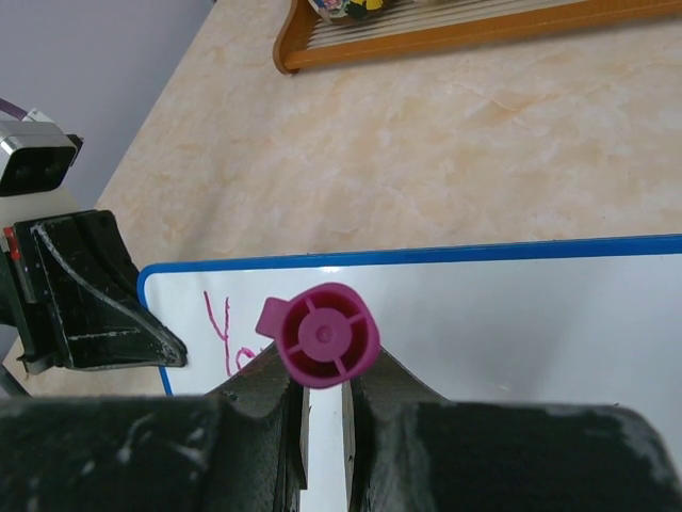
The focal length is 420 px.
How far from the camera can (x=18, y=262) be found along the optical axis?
24.9cm

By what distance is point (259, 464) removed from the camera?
0.05 meters

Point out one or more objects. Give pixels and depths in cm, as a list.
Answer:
- marker (325, 336): 8.0 cm

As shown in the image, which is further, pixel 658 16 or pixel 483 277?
pixel 658 16

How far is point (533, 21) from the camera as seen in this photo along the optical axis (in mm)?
352

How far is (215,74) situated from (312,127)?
251 mm

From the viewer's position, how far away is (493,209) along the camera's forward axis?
12.95 inches

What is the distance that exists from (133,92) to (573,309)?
749mm

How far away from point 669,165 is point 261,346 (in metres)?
0.29

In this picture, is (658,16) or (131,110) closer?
(658,16)

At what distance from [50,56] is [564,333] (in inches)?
28.98

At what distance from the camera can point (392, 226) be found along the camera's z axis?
367 millimetres

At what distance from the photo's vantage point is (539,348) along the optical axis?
16.9 centimetres

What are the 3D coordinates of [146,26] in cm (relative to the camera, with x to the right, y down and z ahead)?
(-32.2, -38.7, 68.4)

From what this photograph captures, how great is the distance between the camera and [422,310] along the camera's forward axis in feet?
0.62

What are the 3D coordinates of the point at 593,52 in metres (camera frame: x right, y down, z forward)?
(0.208, -0.170, 0.340)

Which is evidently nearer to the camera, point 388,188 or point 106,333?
point 106,333

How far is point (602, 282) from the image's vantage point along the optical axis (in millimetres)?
153
